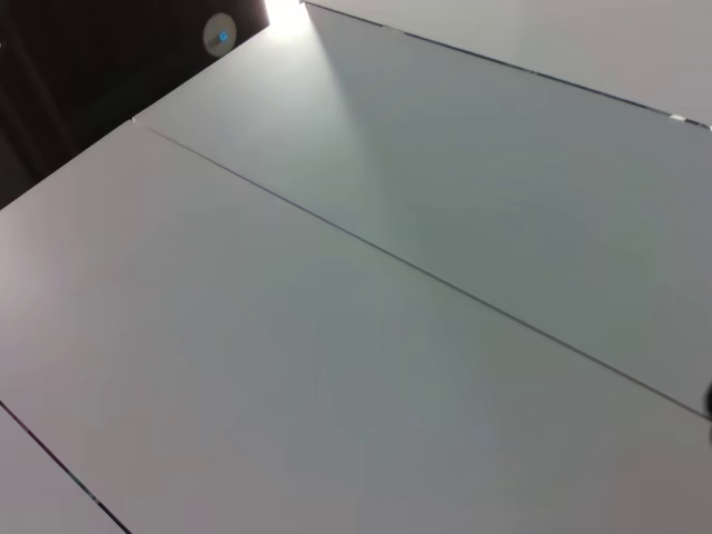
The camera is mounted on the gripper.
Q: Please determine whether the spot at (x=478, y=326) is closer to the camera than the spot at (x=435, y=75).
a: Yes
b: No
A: a
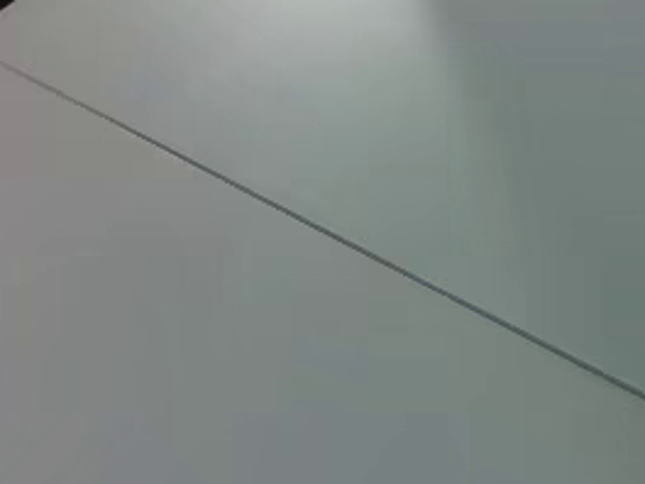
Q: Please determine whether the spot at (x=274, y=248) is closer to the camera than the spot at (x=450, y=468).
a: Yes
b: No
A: b
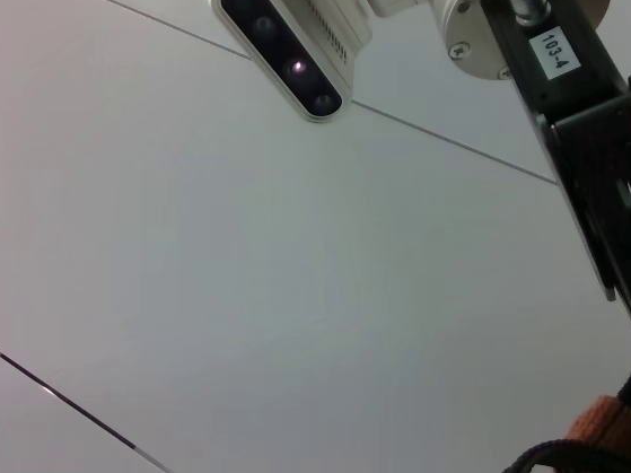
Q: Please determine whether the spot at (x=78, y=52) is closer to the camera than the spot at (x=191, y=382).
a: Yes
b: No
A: b
